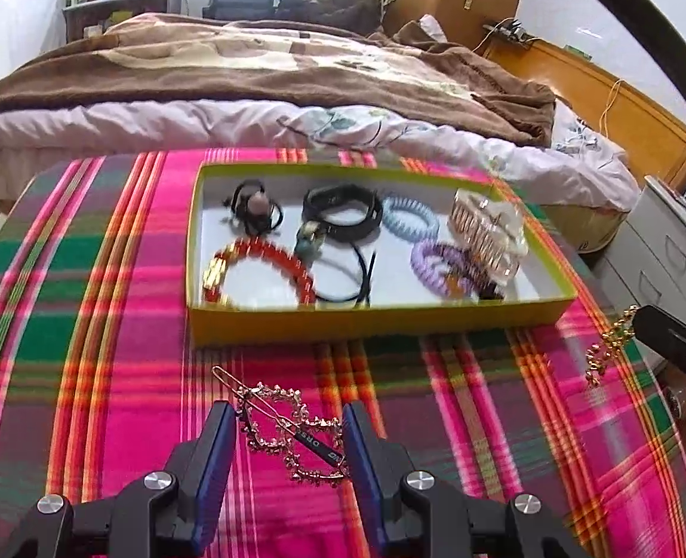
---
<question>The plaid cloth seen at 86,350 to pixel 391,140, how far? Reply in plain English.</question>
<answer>Pixel 391,140 lies at a distance from the plaid cloth seen at 86,350 of about 608 mm.</answer>
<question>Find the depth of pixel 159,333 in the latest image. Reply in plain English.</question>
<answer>Along the camera's viewing axis, pixel 159,333 in the latest image is 187 mm out.</answer>
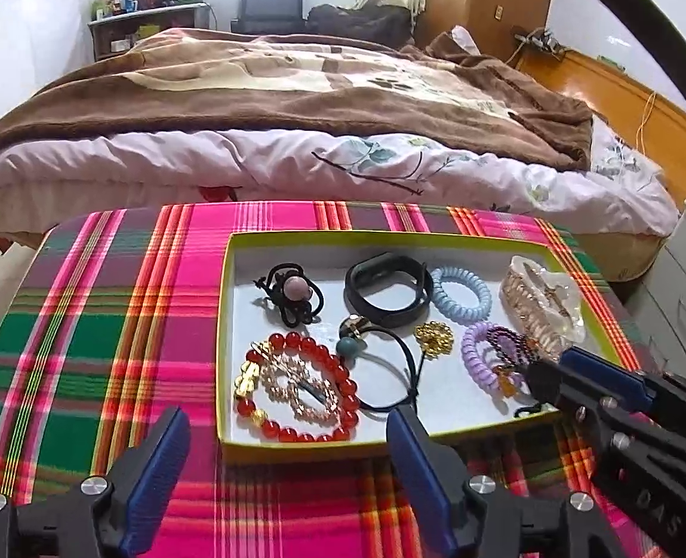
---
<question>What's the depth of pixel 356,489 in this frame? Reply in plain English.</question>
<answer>The camera sees pixel 356,489 at a depth of 166 mm.</answer>
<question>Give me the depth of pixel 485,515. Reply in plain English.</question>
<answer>In camera coordinates, pixel 485,515 has a depth of 64 mm.</answer>
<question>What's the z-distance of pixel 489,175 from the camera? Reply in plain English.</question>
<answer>Judging by eye, pixel 489,175 is 636 mm from the camera.</answer>
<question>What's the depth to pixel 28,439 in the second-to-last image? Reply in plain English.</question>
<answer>Along the camera's viewing axis, pixel 28,439 in the second-to-last image is 119 mm out.</answer>
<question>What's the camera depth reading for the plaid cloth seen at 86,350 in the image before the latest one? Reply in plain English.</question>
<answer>The depth of the plaid cloth seen at 86,350 in the image before the latest one is 165 mm.</answer>
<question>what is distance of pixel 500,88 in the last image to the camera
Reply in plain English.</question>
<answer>The distance between the lens and pixel 500,88 in the last image is 1336 mm.</answer>
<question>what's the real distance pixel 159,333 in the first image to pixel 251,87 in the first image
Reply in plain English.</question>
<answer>A string stretched from pixel 159,333 in the first image to pixel 251,87 in the first image would measure 622 mm.</answer>
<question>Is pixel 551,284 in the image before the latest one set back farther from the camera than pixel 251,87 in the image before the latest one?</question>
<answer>no</answer>
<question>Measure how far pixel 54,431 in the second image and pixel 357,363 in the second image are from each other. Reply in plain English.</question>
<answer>Between pixel 54,431 in the second image and pixel 357,363 in the second image, the distance is 191 mm.</answer>
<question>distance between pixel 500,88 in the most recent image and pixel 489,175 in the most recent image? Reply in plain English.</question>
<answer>Pixel 500,88 in the most recent image and pixel 489,175 in the most recent image sit about 1034 mm from each other.</answer>
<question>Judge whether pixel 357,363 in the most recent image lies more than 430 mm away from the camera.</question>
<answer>no</answer>
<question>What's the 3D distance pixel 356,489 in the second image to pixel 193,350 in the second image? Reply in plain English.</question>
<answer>distance from pixel 356,489 in the second image to pixel 193,350 in the second image is roughly 128 mm</answer>
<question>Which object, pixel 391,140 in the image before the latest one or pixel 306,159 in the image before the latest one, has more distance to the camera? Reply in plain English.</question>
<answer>Comparing how far pixel 391,140 in the image before the latest one and pixel 306,159 in the image before the latest one are from the camera, the farther is pixel 391,140 in the image before the latest one.</answer>
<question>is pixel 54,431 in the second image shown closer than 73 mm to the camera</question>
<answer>no</answer>
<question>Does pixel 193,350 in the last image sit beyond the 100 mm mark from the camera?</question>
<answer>yes</answer>
